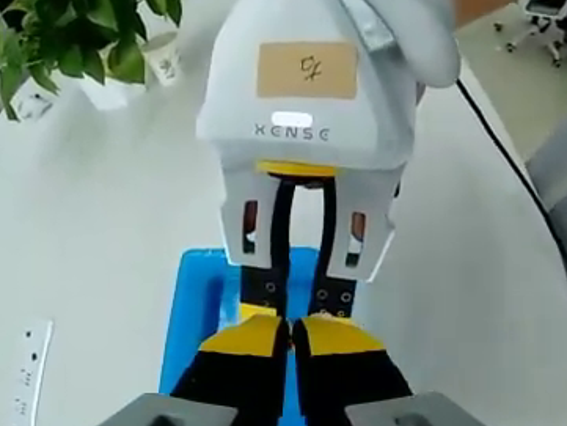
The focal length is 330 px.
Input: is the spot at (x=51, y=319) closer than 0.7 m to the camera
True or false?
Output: True.
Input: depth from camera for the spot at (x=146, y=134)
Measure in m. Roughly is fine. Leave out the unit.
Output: 0.47
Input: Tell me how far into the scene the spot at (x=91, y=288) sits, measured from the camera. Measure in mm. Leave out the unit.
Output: 336
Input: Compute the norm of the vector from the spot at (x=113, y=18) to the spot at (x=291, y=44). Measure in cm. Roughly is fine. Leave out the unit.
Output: 36
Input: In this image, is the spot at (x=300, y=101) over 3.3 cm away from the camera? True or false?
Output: True.
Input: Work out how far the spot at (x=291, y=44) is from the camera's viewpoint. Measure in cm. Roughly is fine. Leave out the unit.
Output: 8
